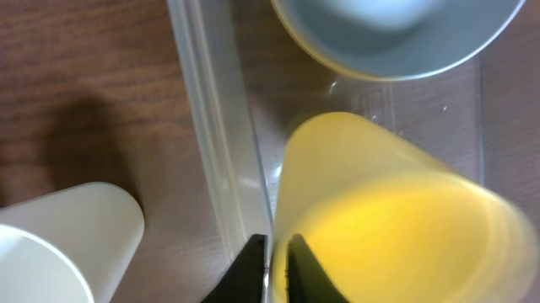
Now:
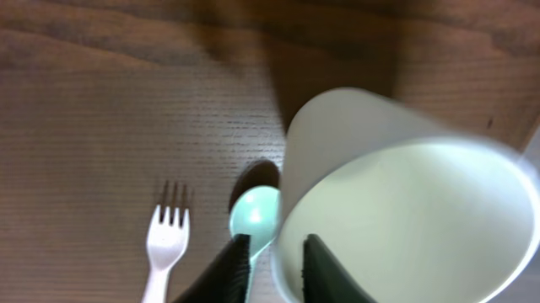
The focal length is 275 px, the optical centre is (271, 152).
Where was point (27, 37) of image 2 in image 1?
out of view
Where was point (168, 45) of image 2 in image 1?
out of view
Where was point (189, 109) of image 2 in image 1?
out of view
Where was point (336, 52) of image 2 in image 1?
[72, 163]
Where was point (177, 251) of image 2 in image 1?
out of view
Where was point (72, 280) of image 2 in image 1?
out of view
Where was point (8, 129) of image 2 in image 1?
out of view
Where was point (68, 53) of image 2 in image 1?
out of view
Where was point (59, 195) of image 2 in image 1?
out of view
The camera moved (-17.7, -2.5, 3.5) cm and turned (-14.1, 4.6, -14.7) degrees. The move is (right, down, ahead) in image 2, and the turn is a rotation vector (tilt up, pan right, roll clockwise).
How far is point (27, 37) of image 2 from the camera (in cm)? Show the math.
In image 1: out of view, so can't triangulate
Depth by eye ≈ 12.5 cm
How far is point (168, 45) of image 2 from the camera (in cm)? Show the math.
In image 1: out of view, so can't triangulate
Depth by eye ≈ 13.0 cm
